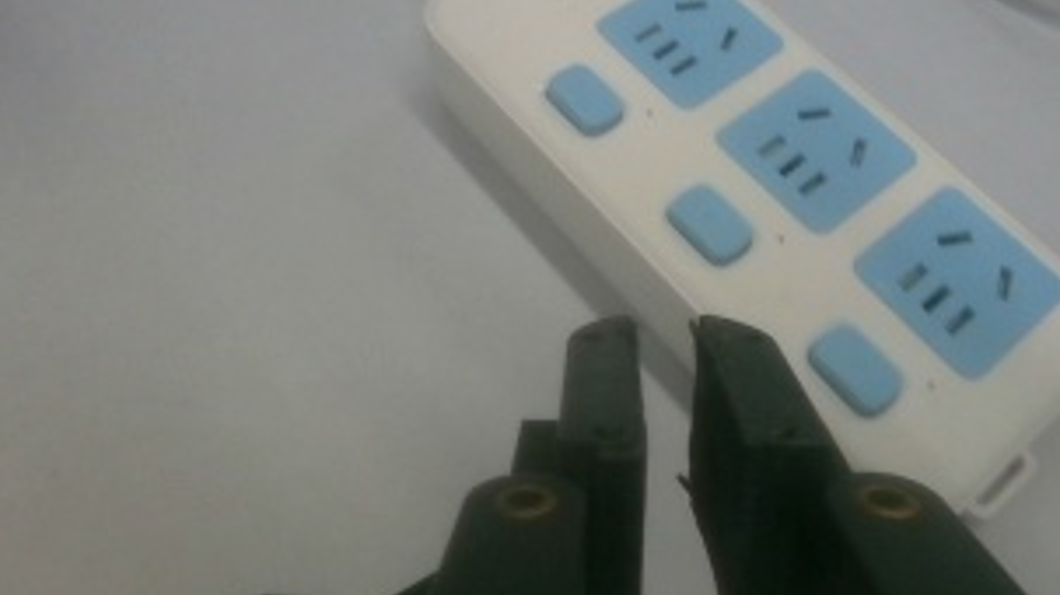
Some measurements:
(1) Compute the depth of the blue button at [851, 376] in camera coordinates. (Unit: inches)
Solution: 5.8 inches, roughly.
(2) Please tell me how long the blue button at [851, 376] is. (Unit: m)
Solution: 0.019 metres end to end.
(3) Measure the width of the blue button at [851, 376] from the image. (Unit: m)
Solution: 0.012 metres, roughly.
